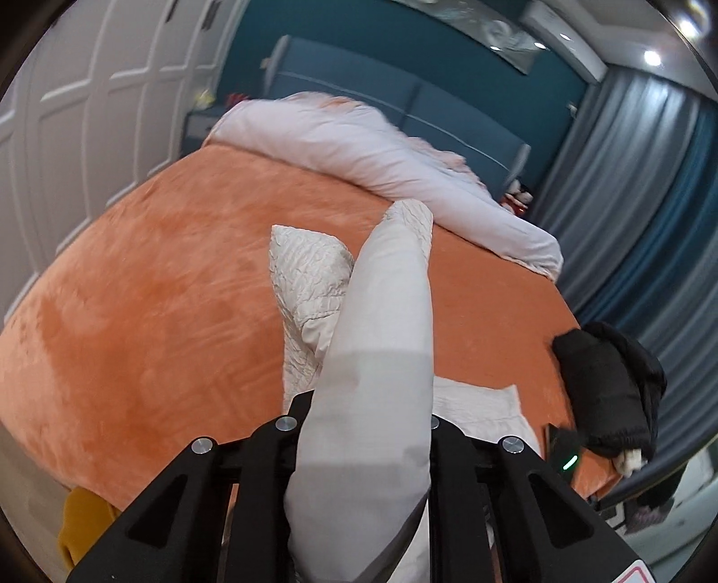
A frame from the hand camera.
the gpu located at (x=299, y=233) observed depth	Not in the image
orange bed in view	True
